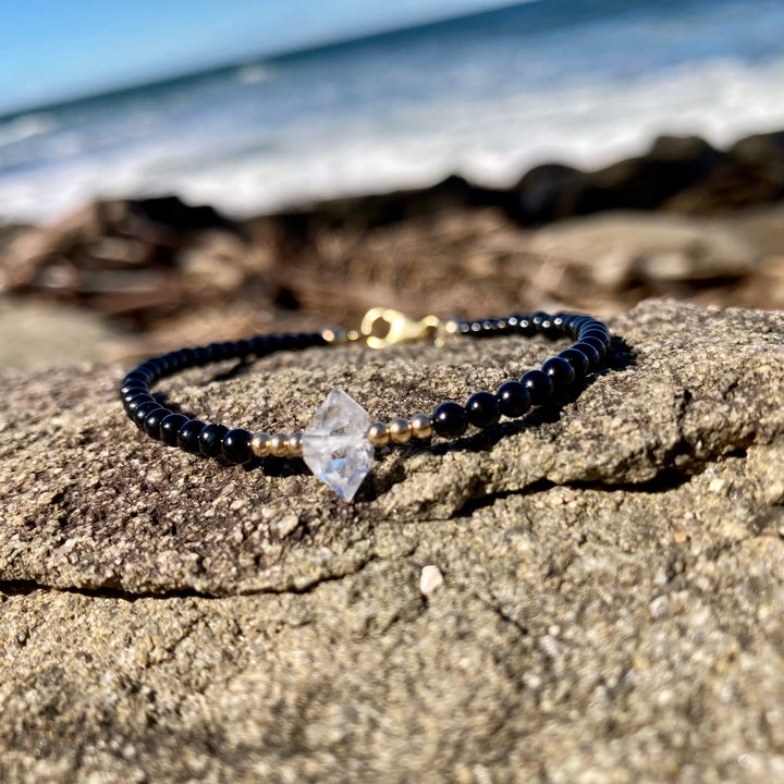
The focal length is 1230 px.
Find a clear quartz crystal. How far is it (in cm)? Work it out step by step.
Location: (339, 443)
Opposite edges: (335, 389), (342, 498)
Size in pixels = √((342 − 335)² + (498 − 389)²) = 109 px
Physical size ≈ 1.3 cm
Distance from the camera = focal length × physical size / size in pixels = 1230 × 1.3 / 109 = 14.7 cm
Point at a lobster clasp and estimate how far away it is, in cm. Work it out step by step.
Location: (397, 328)
Opposite edges: (359, 328), (442, 329)
Size in pixels = √((442 − 359)² + (329 − 328)²) = 83 px
Physical size ≈ 1.3 cm
Distance from the camera = focal length × physical size / size in pixels = 1230 × 1.3 / 83 = 19.3 cm
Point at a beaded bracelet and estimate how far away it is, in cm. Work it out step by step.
Location: (346, 417)
Opposite edges: (137, 426), (603, 356)
Size in pixels = √((603 − 137)² + (426 − 356)²) = 471 px
Physical size ≈ 5.6 cm
Distance from the camera = focal length × physical size / size in pixels = 1230 × 5.6 / 471 = 14.6 cm
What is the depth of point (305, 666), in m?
0.132
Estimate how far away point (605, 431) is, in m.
0.141
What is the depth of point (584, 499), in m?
0.140
